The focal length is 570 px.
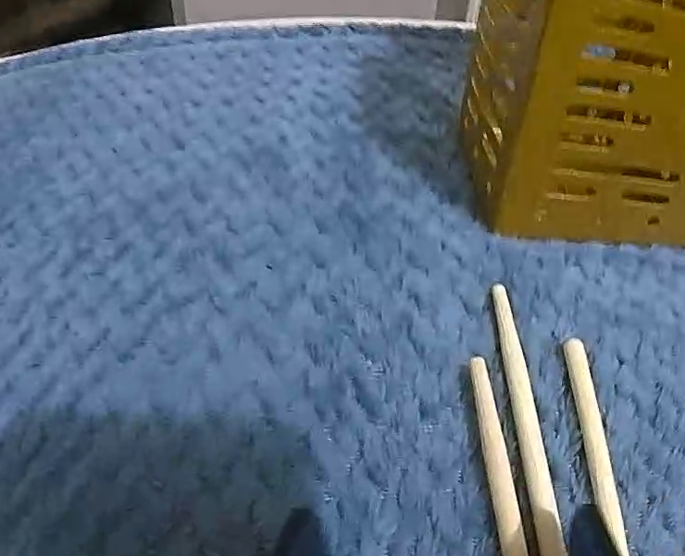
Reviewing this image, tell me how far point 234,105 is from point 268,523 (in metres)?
0.19

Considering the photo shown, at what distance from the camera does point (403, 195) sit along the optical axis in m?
0.21

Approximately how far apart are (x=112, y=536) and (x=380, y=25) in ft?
0.95

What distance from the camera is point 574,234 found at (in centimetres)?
19.1

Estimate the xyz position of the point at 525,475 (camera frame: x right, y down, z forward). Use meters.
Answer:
(0.045, 0.049, 0.131)

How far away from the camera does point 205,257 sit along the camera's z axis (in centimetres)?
18.9

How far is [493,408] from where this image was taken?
14.2cm

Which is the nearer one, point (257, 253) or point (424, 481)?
point (424, 481)

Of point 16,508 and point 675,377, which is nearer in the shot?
point 16,508

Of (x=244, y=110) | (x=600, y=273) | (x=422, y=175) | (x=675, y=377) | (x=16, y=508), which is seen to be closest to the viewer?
(x=16, y=508)

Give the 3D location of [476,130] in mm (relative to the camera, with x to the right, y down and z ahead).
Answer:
(49, -58, 213)

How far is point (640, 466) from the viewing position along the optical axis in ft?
0.43

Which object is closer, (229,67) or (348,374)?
(348,374)

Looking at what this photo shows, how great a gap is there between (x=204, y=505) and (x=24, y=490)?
54 mm

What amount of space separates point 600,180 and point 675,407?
0.08m

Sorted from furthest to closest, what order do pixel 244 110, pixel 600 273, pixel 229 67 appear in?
pixel 229 67
pixel 244 110
pixel 600 273

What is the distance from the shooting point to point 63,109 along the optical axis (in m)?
0.27

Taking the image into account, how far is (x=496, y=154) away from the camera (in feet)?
0.61

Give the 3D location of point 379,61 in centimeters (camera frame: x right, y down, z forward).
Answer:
(1.6, -11.4, 28.5)

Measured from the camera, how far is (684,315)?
0.17 m

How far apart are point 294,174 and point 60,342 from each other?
0.342ft

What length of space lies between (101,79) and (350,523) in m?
0.28

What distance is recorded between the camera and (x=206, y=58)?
0.29 meters
